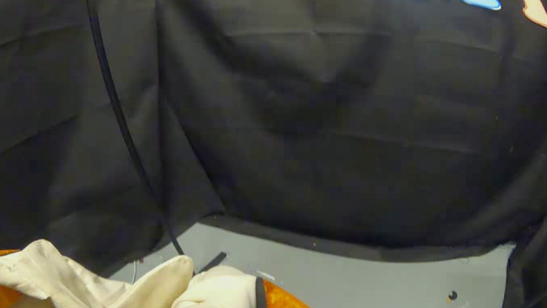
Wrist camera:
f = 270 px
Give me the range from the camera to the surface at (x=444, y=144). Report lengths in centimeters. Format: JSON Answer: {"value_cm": 68.0}
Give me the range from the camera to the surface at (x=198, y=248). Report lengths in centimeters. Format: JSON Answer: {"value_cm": 106.1}
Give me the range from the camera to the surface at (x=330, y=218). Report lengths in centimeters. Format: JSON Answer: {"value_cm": 97.9}
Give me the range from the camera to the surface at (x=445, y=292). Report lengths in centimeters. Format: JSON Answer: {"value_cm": 62.0}
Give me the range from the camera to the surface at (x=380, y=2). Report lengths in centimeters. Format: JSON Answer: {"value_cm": 58.6}
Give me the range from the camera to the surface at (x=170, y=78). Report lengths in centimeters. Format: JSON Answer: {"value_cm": 95.4}
